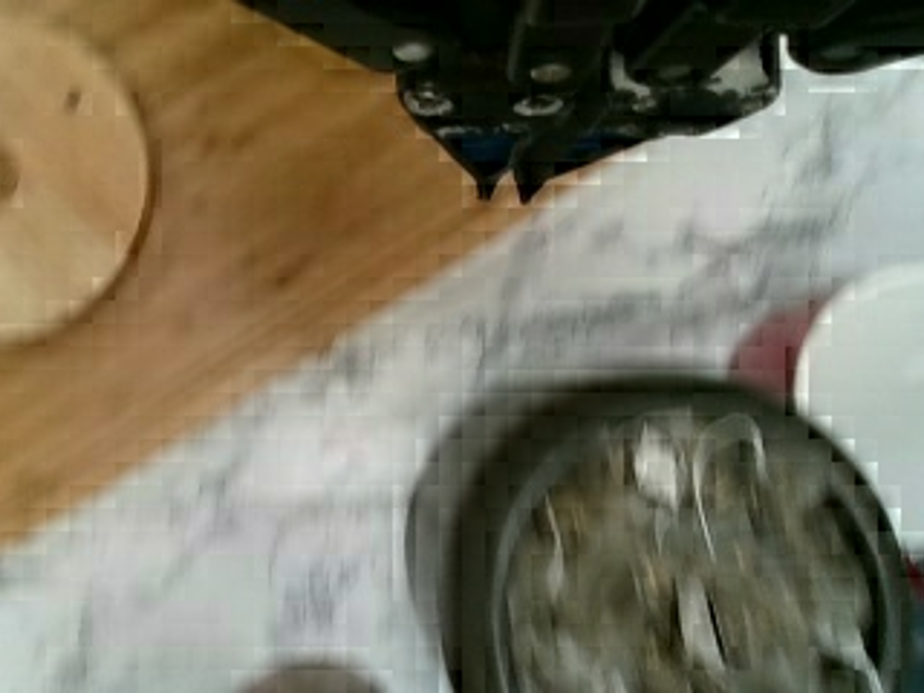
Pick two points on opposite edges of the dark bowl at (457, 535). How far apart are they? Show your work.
True size ~ 14.5 cm
Edges: (451, 534), (890, 534)
Apparent size = 890 - 451 = 439 px
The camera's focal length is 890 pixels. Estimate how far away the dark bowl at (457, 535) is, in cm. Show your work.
Depth = focal length * true size / apparent size = 890 * 14.5 / 439 = 29.4 cm
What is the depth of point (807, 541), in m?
0.297
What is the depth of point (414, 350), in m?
0.438
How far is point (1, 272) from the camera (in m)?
0.393
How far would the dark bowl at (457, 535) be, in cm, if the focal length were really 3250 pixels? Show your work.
Depth = focal length * true size / apparent size = 3250 * 14.5 / 439 = 107.3 cm
